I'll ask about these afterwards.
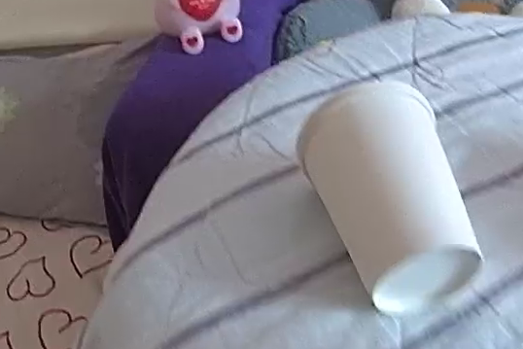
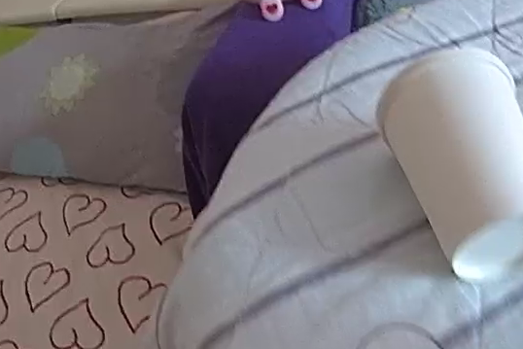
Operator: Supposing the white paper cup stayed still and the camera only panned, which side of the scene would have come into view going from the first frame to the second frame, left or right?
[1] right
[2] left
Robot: 2
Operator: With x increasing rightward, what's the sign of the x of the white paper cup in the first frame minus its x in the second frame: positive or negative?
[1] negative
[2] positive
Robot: 1
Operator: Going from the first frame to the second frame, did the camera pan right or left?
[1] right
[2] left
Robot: 2
